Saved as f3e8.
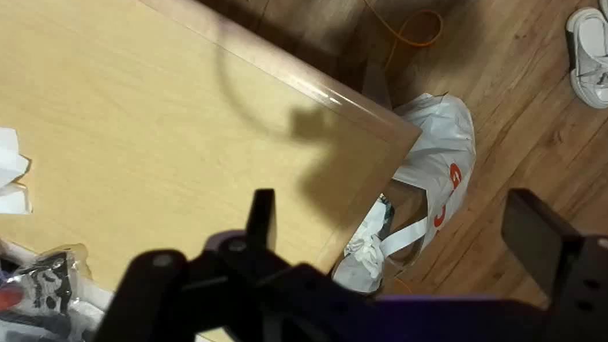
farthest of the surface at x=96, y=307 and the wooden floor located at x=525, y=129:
The wooden floor located at x=525, y=129
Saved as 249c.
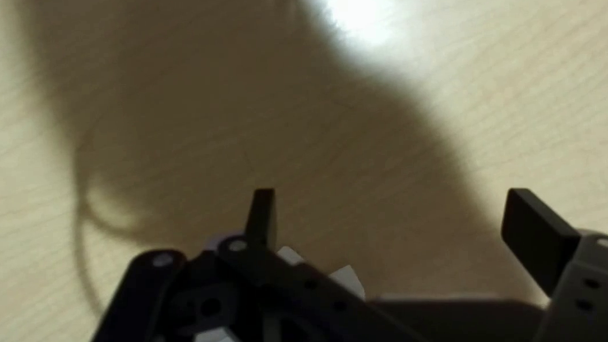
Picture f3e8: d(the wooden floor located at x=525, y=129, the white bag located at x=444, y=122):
0.264 m
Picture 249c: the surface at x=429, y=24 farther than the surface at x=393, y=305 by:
0.149 m
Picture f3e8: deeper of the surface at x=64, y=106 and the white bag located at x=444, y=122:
The white bag located at x=444, y=122
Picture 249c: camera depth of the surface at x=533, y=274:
0.139 m
